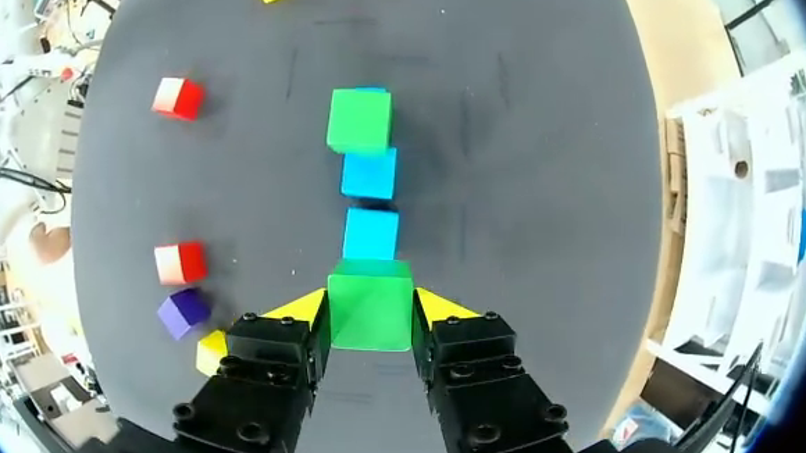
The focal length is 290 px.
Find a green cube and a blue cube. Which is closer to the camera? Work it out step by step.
Green cube: at (359, 129), depth: about 14.3 cm
Blue cube: at (370, 229), depth: about 16.8 cm
Comparison: 14.3 < 16.8
Closer: green cube
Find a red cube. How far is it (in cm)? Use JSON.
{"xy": [179, 261], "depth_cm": 17.5}
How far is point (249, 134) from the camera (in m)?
0.21
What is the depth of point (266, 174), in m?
0.20
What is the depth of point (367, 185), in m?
0.17
